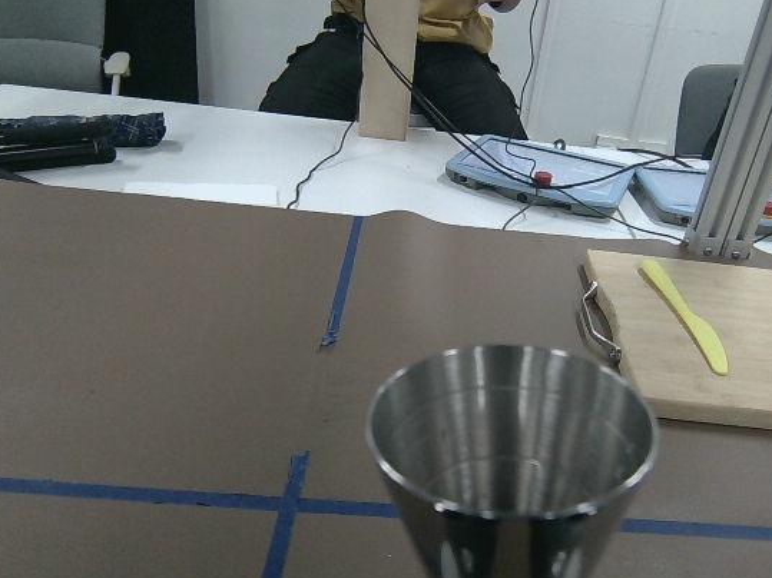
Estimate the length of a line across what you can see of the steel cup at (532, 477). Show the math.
True size ≈ 7.2 cm
Edge pixels: (384, 477), (642, 477)
Size in pixels = 642 - 384 = 258 px
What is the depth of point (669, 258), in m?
0.71
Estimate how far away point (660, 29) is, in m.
2.49
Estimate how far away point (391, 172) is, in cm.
115.1
